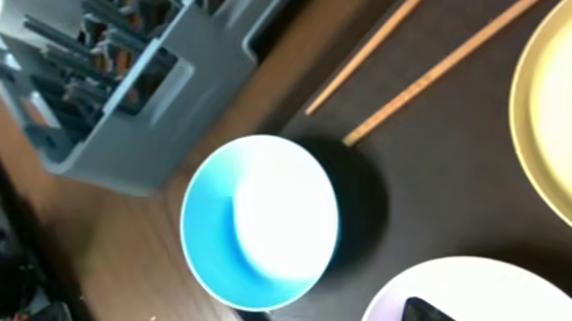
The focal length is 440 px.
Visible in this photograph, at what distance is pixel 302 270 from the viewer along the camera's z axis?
1.046 ft

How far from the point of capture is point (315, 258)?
31.7 centimetres

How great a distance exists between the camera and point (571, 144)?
0.278 m

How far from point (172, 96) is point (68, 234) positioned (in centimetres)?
21.1

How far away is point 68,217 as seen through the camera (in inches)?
17.20

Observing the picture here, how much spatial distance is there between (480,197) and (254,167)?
154mm

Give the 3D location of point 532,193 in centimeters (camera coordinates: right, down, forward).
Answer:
(14.6, 2.0, 28.3)

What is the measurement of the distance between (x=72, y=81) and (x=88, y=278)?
0.626 feet

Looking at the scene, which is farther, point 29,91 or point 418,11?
point 29,91

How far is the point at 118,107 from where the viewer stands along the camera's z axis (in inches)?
12.39

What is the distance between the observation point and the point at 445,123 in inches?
12.24

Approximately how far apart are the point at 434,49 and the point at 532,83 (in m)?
0.065

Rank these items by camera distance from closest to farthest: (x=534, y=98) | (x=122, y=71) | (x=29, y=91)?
1. (x=534, y=98)
2. (x=29, y=91)
3. (x=122, y=71)

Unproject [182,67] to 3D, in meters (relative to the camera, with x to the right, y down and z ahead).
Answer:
(-0.079, -0.071, 0.329)

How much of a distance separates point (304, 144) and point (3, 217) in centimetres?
34.2

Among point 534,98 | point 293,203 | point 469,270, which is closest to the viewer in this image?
point 469,270

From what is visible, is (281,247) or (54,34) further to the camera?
(54,34)

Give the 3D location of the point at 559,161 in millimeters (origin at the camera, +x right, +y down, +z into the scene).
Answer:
(158, 1, 279)

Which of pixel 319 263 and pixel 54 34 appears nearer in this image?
pixel 319 263

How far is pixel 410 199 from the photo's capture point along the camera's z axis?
1.015ft

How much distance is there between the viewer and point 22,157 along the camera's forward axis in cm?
48.6

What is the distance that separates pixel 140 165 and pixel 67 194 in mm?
143

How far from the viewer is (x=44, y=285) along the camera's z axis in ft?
1.329
